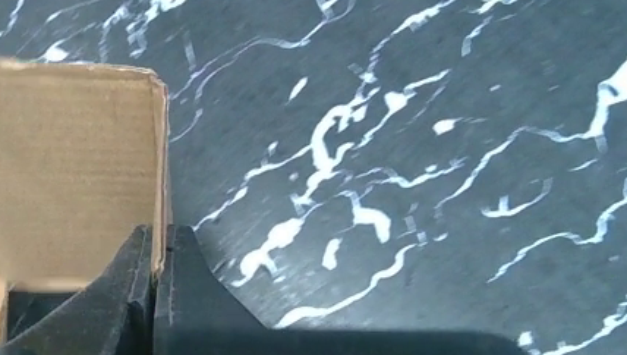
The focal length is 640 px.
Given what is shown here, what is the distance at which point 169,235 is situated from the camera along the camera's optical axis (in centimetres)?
13.2

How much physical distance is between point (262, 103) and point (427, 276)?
0.093 meters

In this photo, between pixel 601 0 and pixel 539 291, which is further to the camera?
pixel 601 0

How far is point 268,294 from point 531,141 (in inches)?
4.61

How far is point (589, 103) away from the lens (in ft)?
0.884

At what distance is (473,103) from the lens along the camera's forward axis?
0.267 metres

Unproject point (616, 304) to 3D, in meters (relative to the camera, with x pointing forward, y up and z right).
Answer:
(0.249, -0.045, 0.105)

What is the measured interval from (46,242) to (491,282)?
0.526 feet

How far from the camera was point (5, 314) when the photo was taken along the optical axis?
21.6 cm

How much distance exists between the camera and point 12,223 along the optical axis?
0.192 m

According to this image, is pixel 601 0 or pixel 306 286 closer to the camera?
pixel 306 286

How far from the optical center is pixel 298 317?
242mm

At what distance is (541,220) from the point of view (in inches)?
10.08

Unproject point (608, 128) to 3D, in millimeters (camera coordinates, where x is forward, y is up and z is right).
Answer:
(267, 19, 111)

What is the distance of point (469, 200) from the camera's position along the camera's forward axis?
0.843 feet

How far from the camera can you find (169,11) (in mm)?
273

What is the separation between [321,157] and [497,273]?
7.7 centimetres

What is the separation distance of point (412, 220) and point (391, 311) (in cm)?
3.5

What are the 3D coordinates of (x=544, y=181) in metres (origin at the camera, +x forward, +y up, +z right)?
(0.260, -0.001, 0.085)

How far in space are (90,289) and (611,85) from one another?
0.236 meters

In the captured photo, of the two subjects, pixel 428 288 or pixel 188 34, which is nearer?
pixel 428 288
